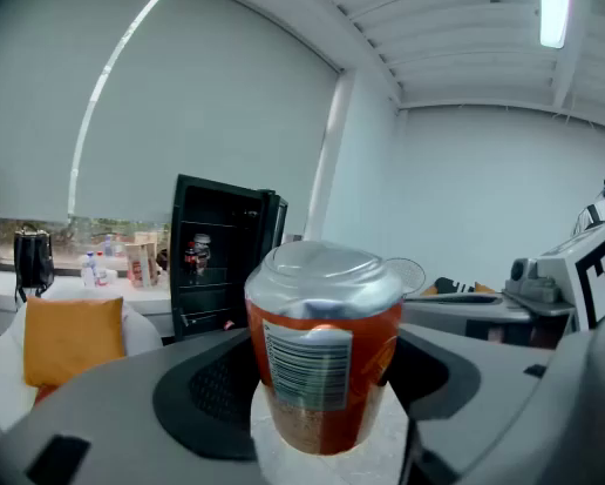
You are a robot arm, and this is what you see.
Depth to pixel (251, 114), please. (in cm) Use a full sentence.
Pixel (251, 114) lies at roughly 109.7 centimetres from the camera.
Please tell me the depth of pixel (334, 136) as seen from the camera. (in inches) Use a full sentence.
The range from the camera to pixel (334, 136) is 57.5 inches.
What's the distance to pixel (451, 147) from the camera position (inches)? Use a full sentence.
Seen from the camera, pixel (451, 147) lies at a depth of 58.4 inches.
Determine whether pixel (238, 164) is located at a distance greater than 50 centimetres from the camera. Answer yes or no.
Yes
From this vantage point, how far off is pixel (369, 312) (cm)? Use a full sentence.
Looking through the camera, pixel (369, 312) is about 6.3 centimetres away.
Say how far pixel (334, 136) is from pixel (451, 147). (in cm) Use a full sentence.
The segment joining pixel (334, 136) and pixel (451, 147) has a length of 142.5 centimetres.
